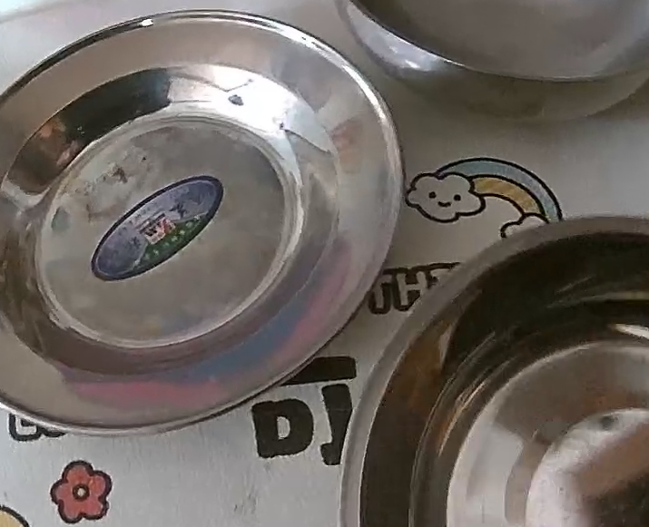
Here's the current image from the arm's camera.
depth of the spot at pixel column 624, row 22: 220 mm
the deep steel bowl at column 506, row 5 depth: 241 mm
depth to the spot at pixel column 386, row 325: 208 mm
